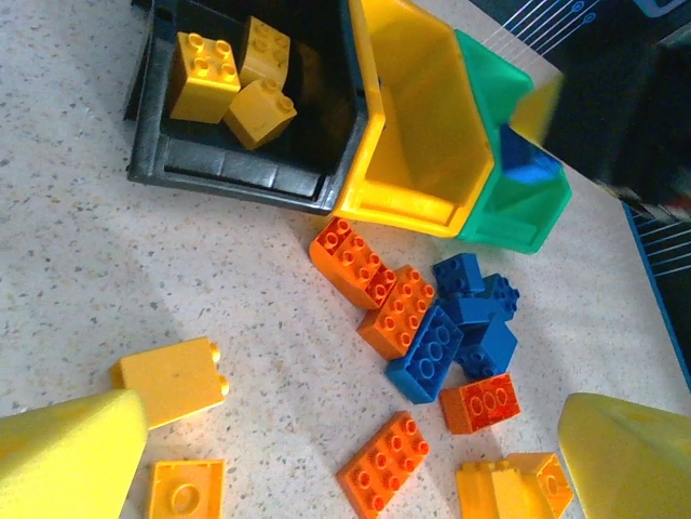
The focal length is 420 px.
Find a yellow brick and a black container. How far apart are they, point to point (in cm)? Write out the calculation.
Yellow brick: pixel (260, 112), depth ≈ 27.1 cm
Black container: pixel (298, 172), depth ≈ 25.0 cm
Offset in the image plane ≈ 5.1 cm
Depth offset = 27.1 - 25.0 = 2.1 cm
Distance = sqrt(offset in the image plane^2 + depth offset^2) = sqrt(5.1^2 + 2.1^2) = 5.5 cm
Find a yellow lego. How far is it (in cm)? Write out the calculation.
Location: (176, 378)
Edges: (160, 348), (180, 417)
Size in pixels = sqrt((180 - 160)^2 + (417 - 348)^2) = 72 px
Real size ≈ 3.0 cm
Distance from the camera = focal length * real size / size in pixels = 420 * 3.0 / 72 = 17.5 cm
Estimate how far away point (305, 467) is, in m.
0.23
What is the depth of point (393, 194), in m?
0.29
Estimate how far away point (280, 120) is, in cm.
27.3
